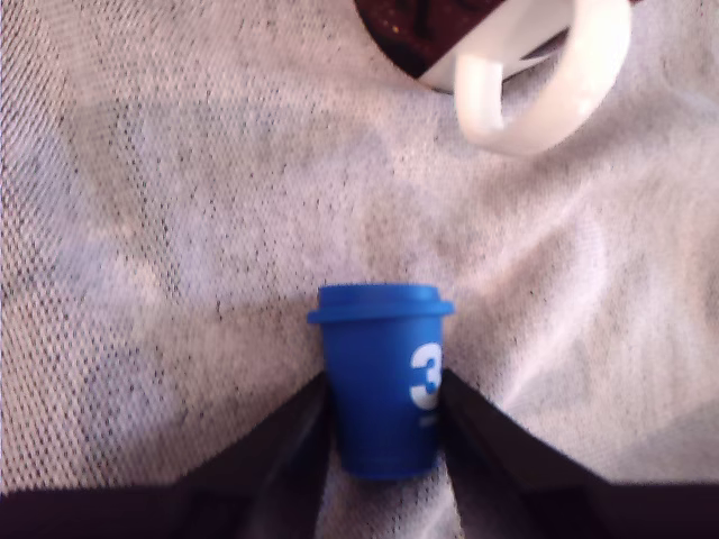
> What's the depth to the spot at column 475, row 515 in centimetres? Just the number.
10.1
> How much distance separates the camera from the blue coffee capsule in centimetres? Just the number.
11.3
